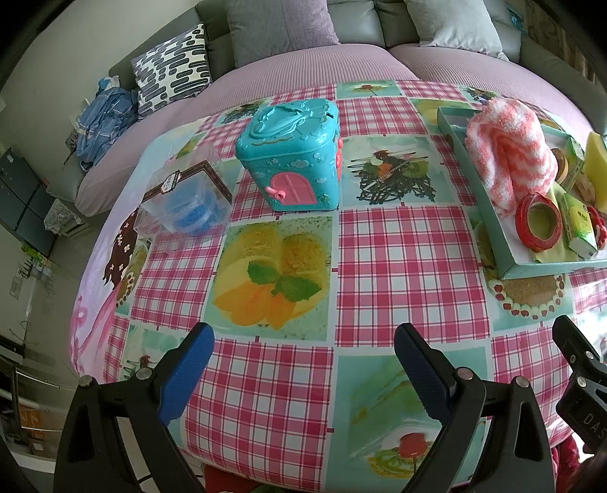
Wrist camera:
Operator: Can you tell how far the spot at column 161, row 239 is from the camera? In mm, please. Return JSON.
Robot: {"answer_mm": 232}
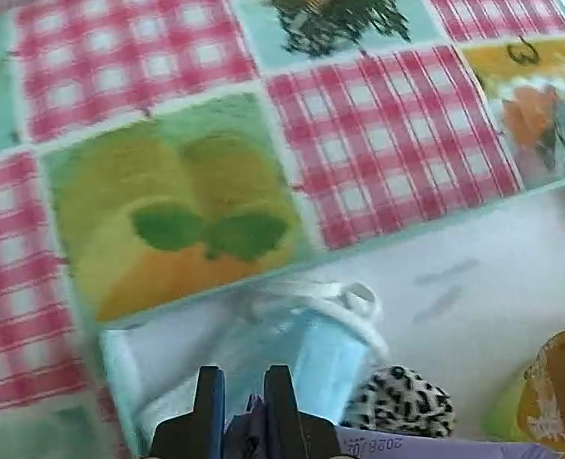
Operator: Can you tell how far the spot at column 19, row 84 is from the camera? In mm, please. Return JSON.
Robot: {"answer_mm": 212}
